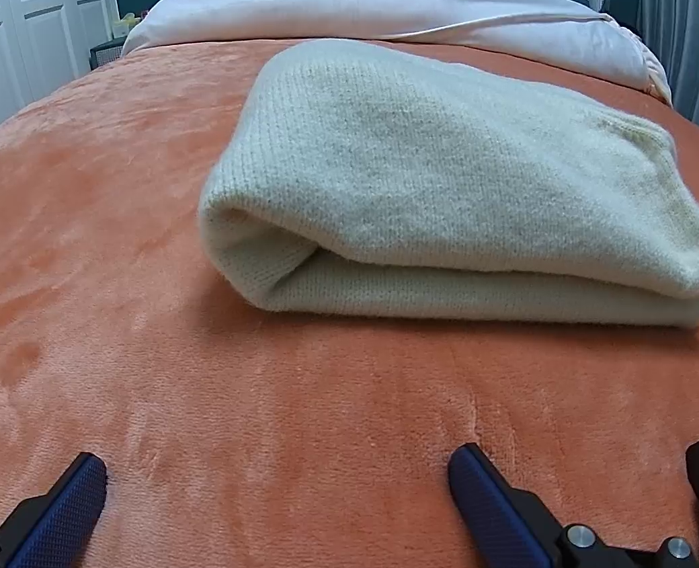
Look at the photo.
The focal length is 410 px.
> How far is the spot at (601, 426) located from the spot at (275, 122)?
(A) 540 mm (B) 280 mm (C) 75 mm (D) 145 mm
D
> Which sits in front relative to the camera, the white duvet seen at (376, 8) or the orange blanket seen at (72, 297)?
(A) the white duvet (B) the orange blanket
B
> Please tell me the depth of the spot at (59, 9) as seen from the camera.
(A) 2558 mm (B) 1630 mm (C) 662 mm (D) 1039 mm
D
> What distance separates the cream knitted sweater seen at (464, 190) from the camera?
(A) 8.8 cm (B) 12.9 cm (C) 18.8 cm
B
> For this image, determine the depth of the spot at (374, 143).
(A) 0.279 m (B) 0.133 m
B
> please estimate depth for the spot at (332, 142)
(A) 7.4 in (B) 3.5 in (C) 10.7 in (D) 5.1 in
D
